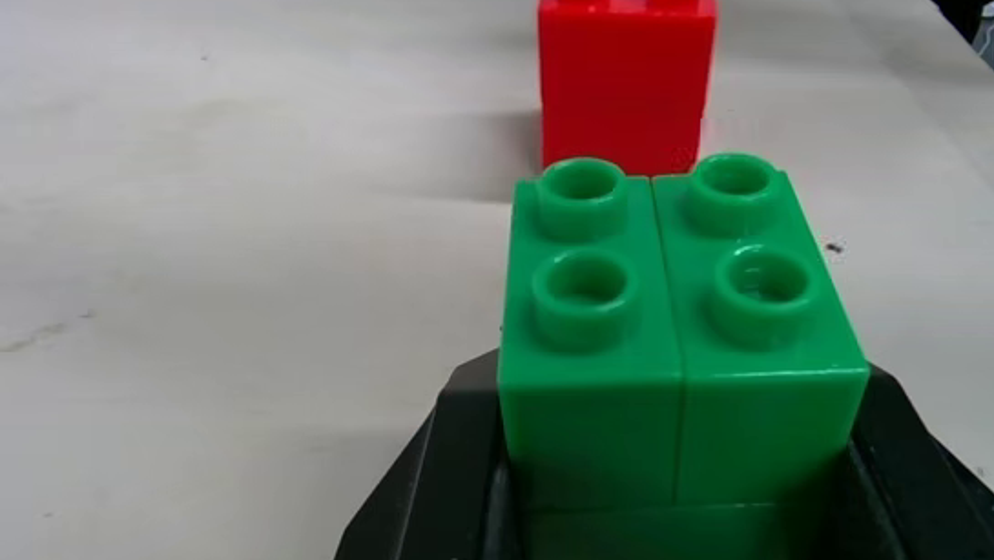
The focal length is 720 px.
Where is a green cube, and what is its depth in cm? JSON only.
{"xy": [776, 367], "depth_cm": 6.4}
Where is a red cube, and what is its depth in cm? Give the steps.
Pixel: (626, 11)
Edge pixels: (541, 48), (711, 52)
Span in the image = √((711 − 541)² + (52 − 48)²) = 170 px
True span ≈ 2.9 cm
Depth = focal length × true span ÷ span in the image = 720 × 2.9 ÷ 170 = 12.3 cm
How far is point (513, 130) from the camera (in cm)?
15.4
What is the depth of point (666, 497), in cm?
7.3
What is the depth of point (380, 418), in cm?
10.2
